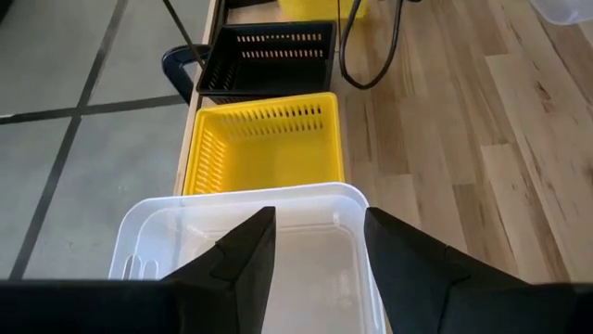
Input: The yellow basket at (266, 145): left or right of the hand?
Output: Left.
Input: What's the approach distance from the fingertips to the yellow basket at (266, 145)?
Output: 27.2 cm.
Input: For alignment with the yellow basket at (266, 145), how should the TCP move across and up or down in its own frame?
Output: 5.2 cm left, 4.5 cm down.
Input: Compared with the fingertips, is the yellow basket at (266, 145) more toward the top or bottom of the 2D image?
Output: Top.
